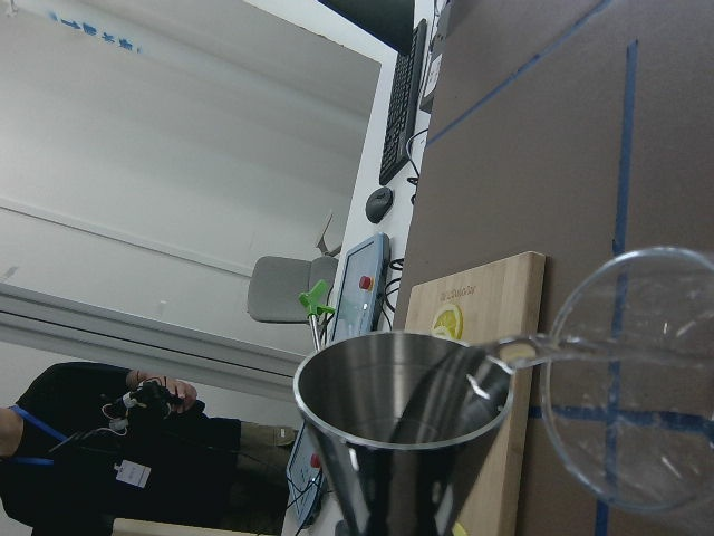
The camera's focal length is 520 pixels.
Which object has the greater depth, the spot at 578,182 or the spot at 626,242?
The spot at 578,182
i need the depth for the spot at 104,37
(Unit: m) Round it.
Approximately 2.3 metres
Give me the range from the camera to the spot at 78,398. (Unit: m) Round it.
Approximately 1.6 metres
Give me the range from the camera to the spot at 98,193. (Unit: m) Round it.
Approximately 2.4 metres
